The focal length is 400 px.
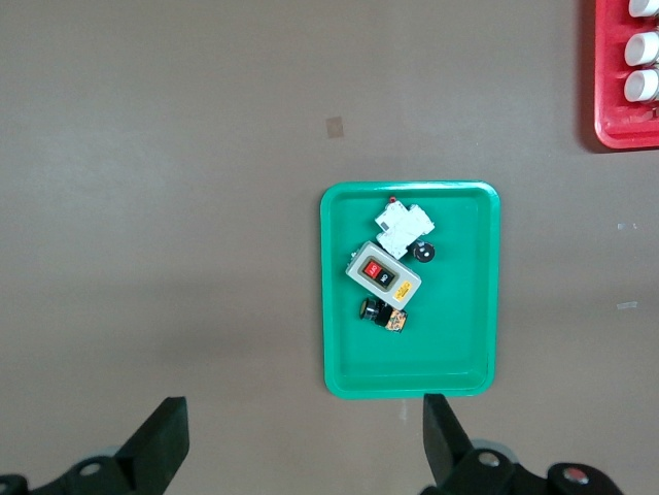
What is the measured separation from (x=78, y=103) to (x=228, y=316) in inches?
15.17

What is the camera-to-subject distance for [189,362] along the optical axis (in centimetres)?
63.8

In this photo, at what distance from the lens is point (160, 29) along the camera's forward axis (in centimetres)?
57.1

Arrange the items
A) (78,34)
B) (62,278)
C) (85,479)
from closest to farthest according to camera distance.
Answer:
(85,479)
(78,34)
(62,278)

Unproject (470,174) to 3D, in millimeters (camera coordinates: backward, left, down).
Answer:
(-602, -208, -117)

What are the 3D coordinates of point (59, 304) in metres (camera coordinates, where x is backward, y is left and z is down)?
(-0.624, 0.432, 0.083)

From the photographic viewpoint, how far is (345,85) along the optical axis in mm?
583

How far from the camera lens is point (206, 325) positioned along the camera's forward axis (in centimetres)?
63.0

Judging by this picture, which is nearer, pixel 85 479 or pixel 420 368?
pixel 85 479

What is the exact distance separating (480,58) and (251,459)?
72.4 centimetres

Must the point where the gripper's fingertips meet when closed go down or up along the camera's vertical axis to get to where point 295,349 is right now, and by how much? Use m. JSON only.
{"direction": "down", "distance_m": 0.092}

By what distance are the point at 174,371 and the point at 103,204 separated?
28.3 cm

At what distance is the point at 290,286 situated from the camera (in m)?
0.622

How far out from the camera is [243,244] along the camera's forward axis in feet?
2.012

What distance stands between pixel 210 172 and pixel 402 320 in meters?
0.364

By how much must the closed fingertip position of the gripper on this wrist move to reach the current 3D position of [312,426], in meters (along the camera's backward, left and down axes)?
(-0.489, 0.023, 0.224)

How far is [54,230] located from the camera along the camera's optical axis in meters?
0.609

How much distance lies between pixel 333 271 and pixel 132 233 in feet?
1.031

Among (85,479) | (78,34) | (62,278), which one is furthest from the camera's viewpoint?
(62,278)

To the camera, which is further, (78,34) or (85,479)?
(78,34)

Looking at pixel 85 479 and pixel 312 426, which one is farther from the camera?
pixel 312 426

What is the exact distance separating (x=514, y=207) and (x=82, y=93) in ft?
2.191

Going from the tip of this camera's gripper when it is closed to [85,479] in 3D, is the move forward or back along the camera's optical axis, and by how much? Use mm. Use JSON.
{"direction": "back", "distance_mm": 65}

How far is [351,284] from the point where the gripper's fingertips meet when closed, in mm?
457

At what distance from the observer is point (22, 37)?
57.2cm

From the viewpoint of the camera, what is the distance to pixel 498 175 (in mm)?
603

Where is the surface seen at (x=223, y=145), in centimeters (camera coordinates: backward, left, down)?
(-59.4, 16.2, -15.8)
